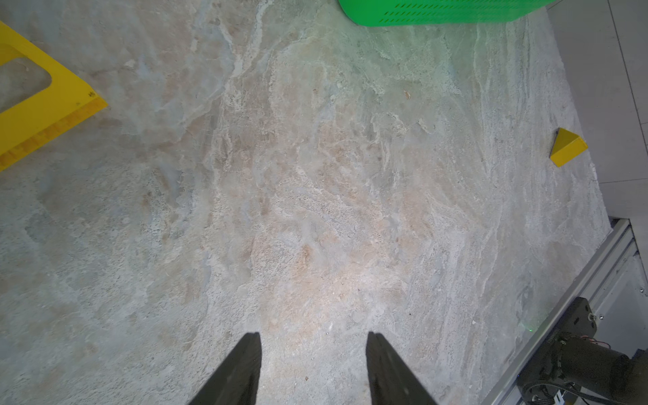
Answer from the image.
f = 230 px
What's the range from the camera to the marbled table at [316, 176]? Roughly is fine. 24cm
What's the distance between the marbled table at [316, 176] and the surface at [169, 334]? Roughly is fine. 18cm
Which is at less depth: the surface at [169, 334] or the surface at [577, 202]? the surface at [169, 334]
